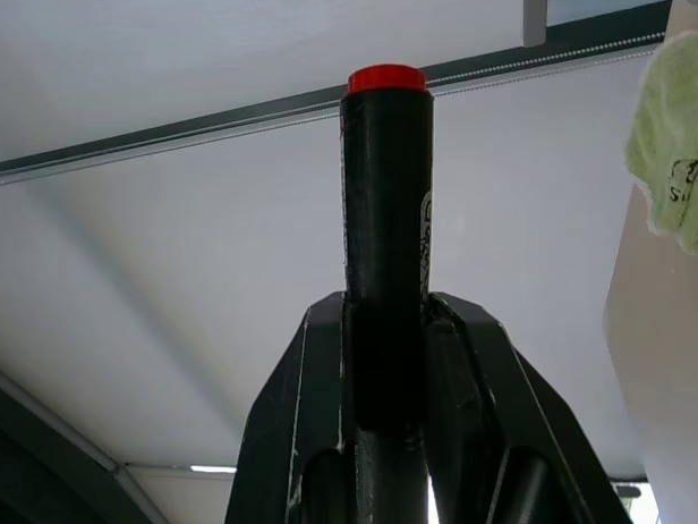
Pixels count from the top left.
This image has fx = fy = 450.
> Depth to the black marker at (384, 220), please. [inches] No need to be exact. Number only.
3
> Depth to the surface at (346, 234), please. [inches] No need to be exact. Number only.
3
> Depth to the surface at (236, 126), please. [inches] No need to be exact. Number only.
27
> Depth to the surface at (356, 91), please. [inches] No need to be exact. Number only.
3
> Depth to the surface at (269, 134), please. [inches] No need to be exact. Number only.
27
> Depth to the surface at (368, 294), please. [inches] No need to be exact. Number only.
3
